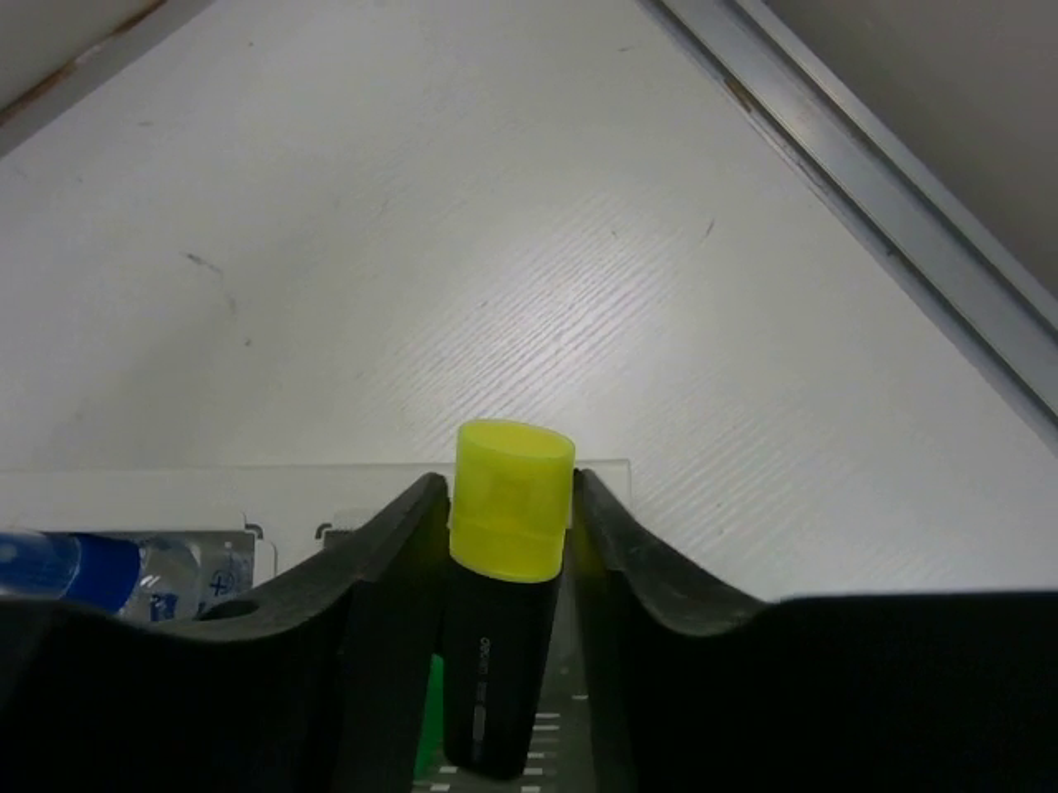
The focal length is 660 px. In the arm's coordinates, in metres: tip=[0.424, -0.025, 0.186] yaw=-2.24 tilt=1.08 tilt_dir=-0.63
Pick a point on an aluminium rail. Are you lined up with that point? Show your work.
Aluminium rail: pixel (860, 166)
Where the gripper would land, going straight down: (509, 485)
Offset right in the image ≈ 0.158 m
Offset up in the image ≈ 0.167 m
Image right, in the arm's axes = (cos(yaw), sin(yaw)) = (cos(-2.24), sin(-2.24)) = (-0.620, -0.784)
Image up, in the arm's axes = (-sin(yaw), cos(yaw)) = (0.784, -0.620)
Move = offset right × image right + offset up × image up = 0.158 × (-0.620, -0.784) + 0.167 × (0.784, -0.620) = (0.033, -0.227) m
Target = tip + move = (0.424, -0.025) + (0.033, -0.227) = (0.457, -0.252) m
Length of the move = √(0.033² + (-0.227)²) = 0.229 m
Lined up (within 0.02 m)? 0.229 ≥ 0.02, so no
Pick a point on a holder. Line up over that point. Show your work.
Holder: pixel (200, 498)
Where the gripper would land, going straight down: (509, 485)
Offset right in the image ≈ -0.089 m
Offset up in the image ≈ 0.000 m
Image right, in the arm's axes = (cos(yaw), sin(yaw)) = (cos(-2.24), sin(-2.24)) = (-0.620, -0.784)
Image up, in the arm's axes = (-sin(yaw), cos(yaw)) = (0.784, -0.620)
Move = offset right × image right + offset up × image up = -0.089 × (-0.620, -0.784) + 0.000 × (0.784, -0.620) = (0.055, 0.070) m
Target = tip + move = (0.424, -0.025) + (0.055, 0.070) = (0.479, 0.045) m
Length of the move = √(0.055² + 0.070²) = 0.089 m
Lined up to begin with (within 0.02 m)? 0.089 ≥ 0.02, so no
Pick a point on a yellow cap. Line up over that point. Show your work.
Yellow cap: pixel (509, 547)
Where the gripper would land, going straight down: (509, 485)
Offset right in the image ≈ 0.002 m
Offset up in the image ≈ -0.014 m
Image right, in the arm's axes = (cos(yaw), sin(yaw)) = (cos(-2.24), sin(-2.24)) = (-0.620, -0.784)
Image up, in the arm's axes = (-sin(yaw), cos(yaw)) = (0.784, -0.620)
Move = offset right × image right + offset up × image up = 0.002 × (-0.620, -0.784) + (-0.014) × (0.784, -0.620) = (-0.012, 0.007) m
Target = tip + move = (0.424, -0.025) + (-0.012, 0.007) = (0.412, -0.018) m
Length of the move = √((-0.012)² + 0.007²) = 0.014 m
Lined up to begin with (within 0.02 m)? 0.014 < 0.02, so yes
